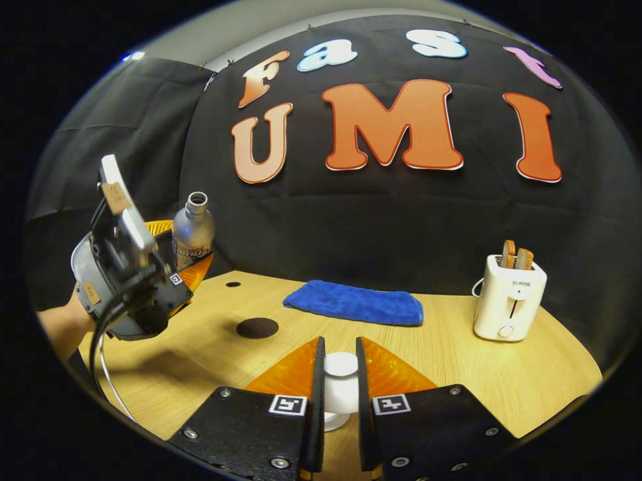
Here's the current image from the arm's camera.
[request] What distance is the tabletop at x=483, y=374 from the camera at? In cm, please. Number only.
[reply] 20.1
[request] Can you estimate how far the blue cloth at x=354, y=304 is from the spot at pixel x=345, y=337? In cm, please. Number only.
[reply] 13.3
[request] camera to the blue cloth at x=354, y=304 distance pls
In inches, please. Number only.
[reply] 20.5
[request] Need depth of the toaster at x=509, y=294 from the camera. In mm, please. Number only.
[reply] 251
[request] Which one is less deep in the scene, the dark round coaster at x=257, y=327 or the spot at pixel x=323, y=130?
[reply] dark round coaster at x=257, y=327
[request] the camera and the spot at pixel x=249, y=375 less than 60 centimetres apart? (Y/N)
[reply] Y
